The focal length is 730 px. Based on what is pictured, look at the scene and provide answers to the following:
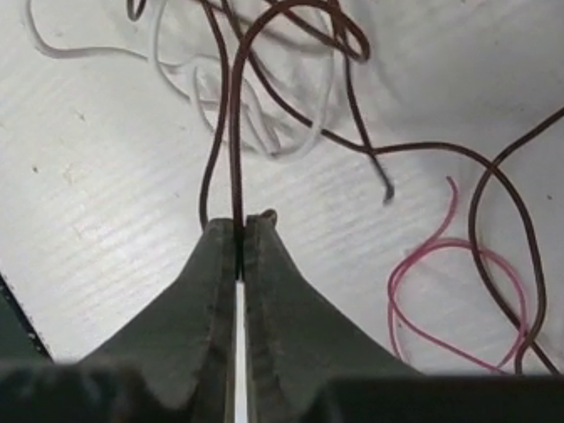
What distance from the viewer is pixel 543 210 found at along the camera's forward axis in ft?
0.626

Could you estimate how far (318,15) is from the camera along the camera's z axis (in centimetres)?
19.5

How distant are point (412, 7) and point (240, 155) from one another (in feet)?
0.217

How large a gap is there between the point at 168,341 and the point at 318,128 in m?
0.129

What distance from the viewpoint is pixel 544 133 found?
0.185m

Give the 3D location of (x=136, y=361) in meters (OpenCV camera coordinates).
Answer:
(-0.015, 0.016, 0.077)

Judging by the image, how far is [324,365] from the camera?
78 mm

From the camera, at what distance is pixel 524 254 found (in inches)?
7.72

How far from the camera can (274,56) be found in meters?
0.204

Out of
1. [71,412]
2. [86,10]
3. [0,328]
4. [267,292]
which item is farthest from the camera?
[0,328]

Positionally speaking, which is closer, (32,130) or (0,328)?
(32,130)

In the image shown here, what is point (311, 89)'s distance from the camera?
7.99 inches

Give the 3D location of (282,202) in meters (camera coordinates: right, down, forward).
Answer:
(0.000, -0.003, 0.217)

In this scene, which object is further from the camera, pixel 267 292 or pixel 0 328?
pixel 0 328

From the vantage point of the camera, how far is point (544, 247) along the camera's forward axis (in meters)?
0.194

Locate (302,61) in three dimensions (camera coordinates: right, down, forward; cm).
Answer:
(0.6, -4.2, 20.1)

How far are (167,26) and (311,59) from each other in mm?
47

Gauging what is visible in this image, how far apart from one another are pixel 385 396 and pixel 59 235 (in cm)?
23.4

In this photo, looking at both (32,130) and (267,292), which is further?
(32,130)

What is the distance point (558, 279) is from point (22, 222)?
17.7cm

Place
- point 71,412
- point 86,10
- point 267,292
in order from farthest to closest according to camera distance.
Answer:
point 86,10 > point 267,292 > point 71,412

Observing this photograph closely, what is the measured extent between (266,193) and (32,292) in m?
0.105

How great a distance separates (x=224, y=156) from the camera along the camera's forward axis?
0.722 feet
